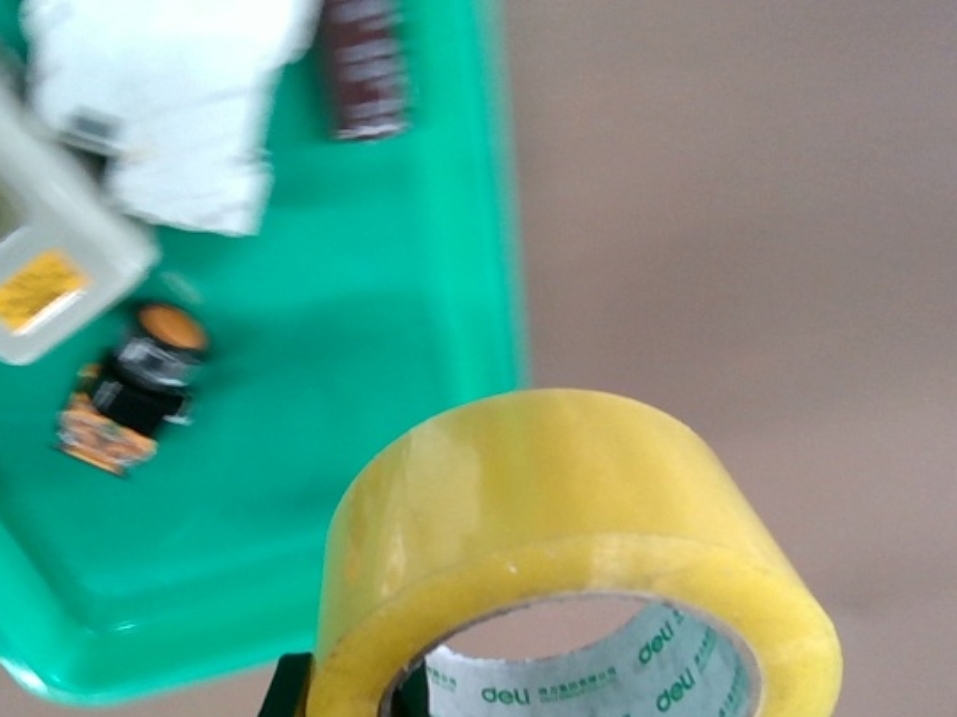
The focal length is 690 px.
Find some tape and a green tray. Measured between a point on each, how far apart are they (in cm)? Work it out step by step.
Tape: pixel (526, 497), depth ~ 11.9 cm
Green tray: pixel (361, 318), depth ~ 27.8 cm
Difference in the image plane ~ 6.8 cm
Depth difference = 27.8 - 11.9 = 15.9 cm
Total distance = sqrt(difference in the image plane**2 + depth difference**2) = sqrt(6.8**2 + 15.9**2) = 17.3 cm
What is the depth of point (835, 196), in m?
0.284
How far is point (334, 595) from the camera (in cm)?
13.3
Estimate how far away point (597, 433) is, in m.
0.132
